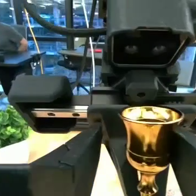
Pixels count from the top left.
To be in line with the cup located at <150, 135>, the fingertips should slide 0.8 cm to the right.
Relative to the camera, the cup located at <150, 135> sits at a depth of 9.1 cm.
